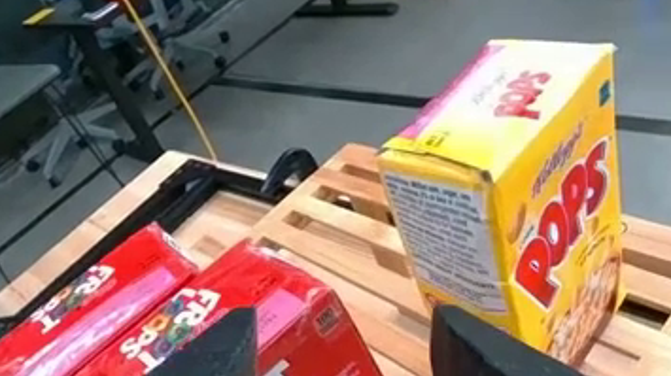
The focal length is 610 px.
Panning which way, right or left, would carry the red box located at (31, 359) out of view before it ever reaches the centre? right
Sliding the red box located at (31, 359) straight sideways out of the frame, which way is the longer trip, right or left? right
